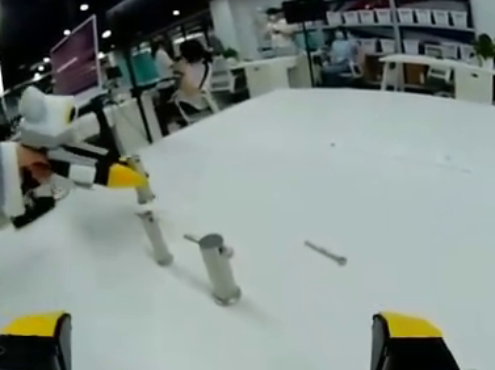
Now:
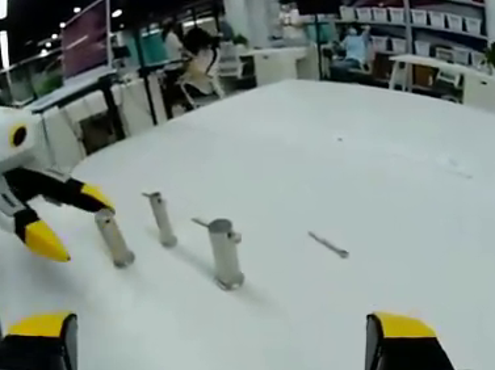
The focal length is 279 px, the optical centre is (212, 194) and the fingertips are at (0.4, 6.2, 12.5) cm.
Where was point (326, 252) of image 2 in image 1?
[323, 260]
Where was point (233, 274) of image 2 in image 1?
[228, 289]
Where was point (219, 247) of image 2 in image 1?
[212, 262]
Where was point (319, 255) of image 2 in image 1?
[316, 263]
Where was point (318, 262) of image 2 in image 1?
[316, 271]
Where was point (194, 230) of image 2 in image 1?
[187, 247]
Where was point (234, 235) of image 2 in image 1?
[225, 250]
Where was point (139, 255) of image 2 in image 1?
[135, 274]
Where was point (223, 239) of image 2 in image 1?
[215, 254]
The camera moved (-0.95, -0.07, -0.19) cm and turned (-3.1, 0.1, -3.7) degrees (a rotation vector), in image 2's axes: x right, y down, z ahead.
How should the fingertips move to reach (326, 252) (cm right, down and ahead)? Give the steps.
In image 1: (323, 260)
Lens distortion: too large to triangulate
Depth by eye ≈ 24.9 cm
Right of the camera ≈ 10.9 cm
Down from the camera ≈ 5.6 cm
Offset = (right, down, depth) - fingertips = (10.9, 5.6, 24.9) - (0.4, 6.2, 12.5) = (10.5, -0.6, 12.4) cm
Would closing now pinch that exact spot? no
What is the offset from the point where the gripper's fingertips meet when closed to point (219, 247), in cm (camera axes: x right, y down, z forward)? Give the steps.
In image 1: (212, 262)
Lens distortion: too large to triangulate
Depth by eye ≈ 21.2 cm
Right of the camera = (x - centre x) · depth / focal length = (219 - 212) · 21.2 / 279 = 0.5 cm
Down from the camera = (y - centre y) · depth / focal length = (247 - 194) · 21.2 / 279 = 4.0 cm
Offset = (right, down, depth) - fingertips = (0.5, 4.0, 21.2) - (0.4, 6.2, 12.5) = (0.1, -2.2, 8.7) cm
Would closing now pinch that exact spot? no
